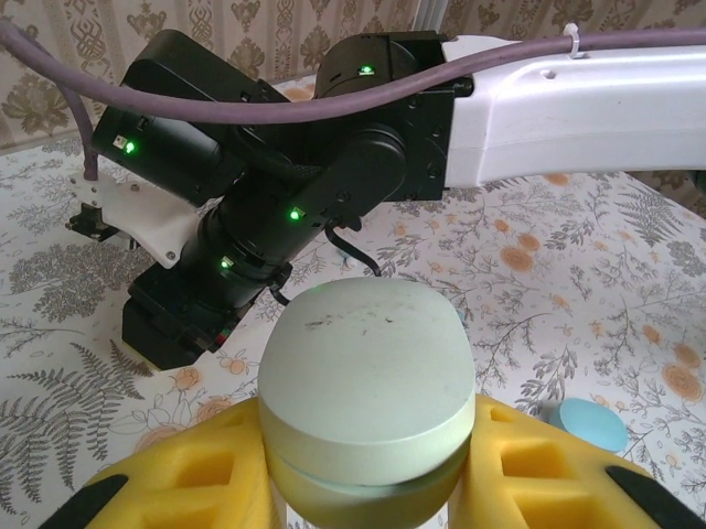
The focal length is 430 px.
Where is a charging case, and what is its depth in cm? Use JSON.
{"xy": [370, 369], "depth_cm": 7.2}
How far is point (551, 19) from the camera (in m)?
0.728
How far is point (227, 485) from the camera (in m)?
0.065
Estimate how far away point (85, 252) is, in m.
0.395
